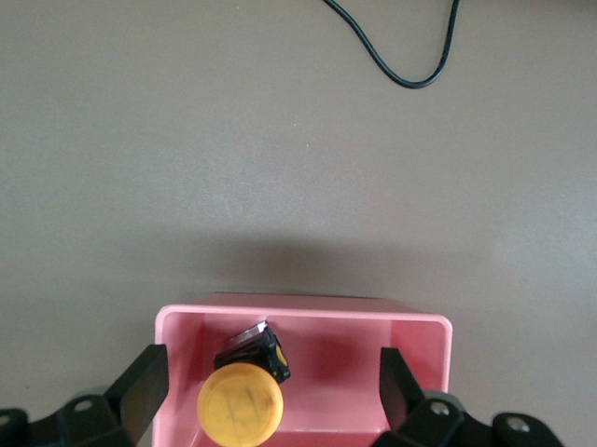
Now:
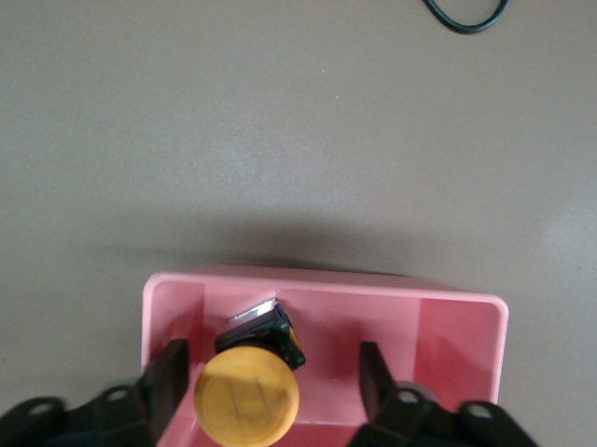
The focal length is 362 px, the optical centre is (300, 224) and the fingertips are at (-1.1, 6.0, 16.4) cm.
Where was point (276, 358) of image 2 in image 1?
[264, 372]
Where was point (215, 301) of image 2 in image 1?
[213, 326]
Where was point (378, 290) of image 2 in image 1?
[351, 313]
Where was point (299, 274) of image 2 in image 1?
[286, 301]
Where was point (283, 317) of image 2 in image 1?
[271, 337]
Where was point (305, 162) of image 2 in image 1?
[283, 202]
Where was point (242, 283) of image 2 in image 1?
[237, 311]
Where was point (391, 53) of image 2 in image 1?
[351, 107]
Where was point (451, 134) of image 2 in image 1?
[407, 172]
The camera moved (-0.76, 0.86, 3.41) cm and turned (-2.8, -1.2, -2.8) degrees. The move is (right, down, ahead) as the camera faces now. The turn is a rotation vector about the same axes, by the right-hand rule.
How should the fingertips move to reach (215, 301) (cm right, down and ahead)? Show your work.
Same point in image 1: (213, 326)
Lens distortion: small
Corrected for the turn = (213, 326) rotated by (2.8, 1.2, 2.8) degrees = (218, 303)
Disparity in x = 218 - 215 = 3 px, too small to triangulate
Estimated depth ≈ 20.5 cm
Right of the camera = (x - centre x) · depth / focal length = (215 - 300) · 20.5 / 362 = -4.8 cm
Down from the camera = (y - centre y) · depth / focal length = (301 - 224) · 20.5 / 362 = 4.4 cm
Offset = (right, down, depth) - fingertips = (-4.8, 4.4, 20.5) - (-1.1, 6.0, 16.4) = (-3.7, -1.6, 4.1) cm
Would closing now pinch that exact spot? no
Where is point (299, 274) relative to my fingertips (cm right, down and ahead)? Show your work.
Same point in image 1: (286, 301)
Lens distortion: small
Corrected for the turn = (286, 301) rotated by (2.8, 1.2, 2.8) degrees = (290, 282)
Disparity in x = 290 - 299 = -9 px, too small to triangulate
Estimated depth ≈ 18.0 cm
Right of the camera = (x - centre x) · depth / focal length = (299 - 300) · 18.0 / 362 = 0.0 cm
Down from the camera = (y - centre y) · depth / focal length = (274 - 224) · 18.0 / 362 = 2.5 cm
Offset = (right, down, depth) - fingertips = (0.0, 2.5, 18.0) - (-1.1, 6.0, 16.4) = (1.1, -3.5, 1.6) cm
Would closing now pinch that exact spot? no
